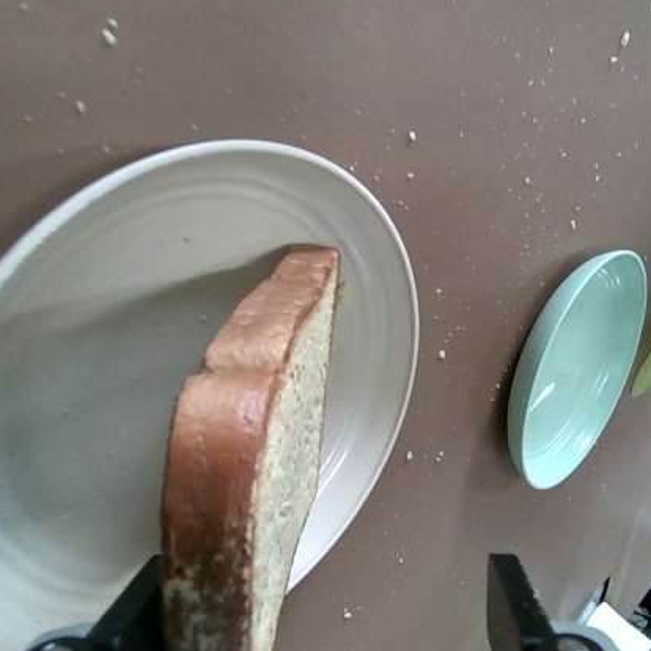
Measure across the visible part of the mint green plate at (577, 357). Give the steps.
Actual size ≈ 18.8 cm
Edge pixels: (530, 484), (616, 252)
Apparent size = √((616 - 530)² + (484 - 252)²) = 247 px
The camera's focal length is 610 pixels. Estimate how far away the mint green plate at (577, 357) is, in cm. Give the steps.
Distance from the camera = focal length · actual size / apparent size = 610 · 18.8 / 247 = 46.4 cm
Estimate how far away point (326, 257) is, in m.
0.22
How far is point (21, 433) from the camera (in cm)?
17.8
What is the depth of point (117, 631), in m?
0.12
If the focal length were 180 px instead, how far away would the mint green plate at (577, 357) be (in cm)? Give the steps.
Distance from the camera = focal length · actual size / apparent size = 180 · 18.8 / 247 = 13.7 cm
